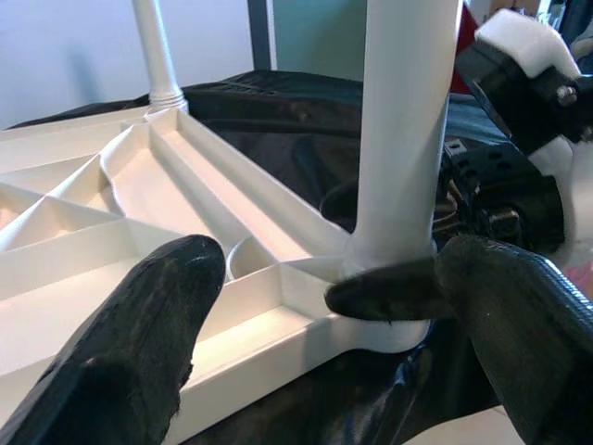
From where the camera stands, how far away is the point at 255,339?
0.196m

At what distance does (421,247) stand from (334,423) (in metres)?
0.092

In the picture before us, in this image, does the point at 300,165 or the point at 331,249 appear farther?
the point at 300,165

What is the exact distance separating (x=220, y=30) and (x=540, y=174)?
0.809 m

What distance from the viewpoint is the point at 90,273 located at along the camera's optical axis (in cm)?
24.2

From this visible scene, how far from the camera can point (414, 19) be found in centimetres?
13.9

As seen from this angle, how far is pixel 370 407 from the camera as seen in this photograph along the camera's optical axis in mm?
180

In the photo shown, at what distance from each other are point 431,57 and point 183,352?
13.0 centimetres

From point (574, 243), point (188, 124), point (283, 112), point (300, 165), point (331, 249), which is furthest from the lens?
point (283, 112)

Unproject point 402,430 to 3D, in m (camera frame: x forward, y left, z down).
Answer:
(0.183, -0.049, 0.102)

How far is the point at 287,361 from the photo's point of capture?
185mm

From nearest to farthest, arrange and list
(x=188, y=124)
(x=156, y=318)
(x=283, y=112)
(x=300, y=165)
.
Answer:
(x=156, y=318) < (x=300, y=165) < (x=188, y=124) < (x=283, y=112)

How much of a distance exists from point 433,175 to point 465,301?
0.305 feet

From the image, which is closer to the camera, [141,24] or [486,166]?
[486,166]

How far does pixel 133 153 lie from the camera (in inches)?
16.12

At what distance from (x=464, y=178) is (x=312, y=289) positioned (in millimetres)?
96

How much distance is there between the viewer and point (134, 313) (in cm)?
6.4

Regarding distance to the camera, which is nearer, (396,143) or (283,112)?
(396,143)

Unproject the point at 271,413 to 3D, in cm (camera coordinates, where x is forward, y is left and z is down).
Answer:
(17.5, 1.4, 9.0)

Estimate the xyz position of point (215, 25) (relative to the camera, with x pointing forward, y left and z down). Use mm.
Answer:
(803, 183, -412)

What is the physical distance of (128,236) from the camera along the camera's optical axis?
0.859ft

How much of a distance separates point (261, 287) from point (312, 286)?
2.8 cm

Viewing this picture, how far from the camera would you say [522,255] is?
75 mm
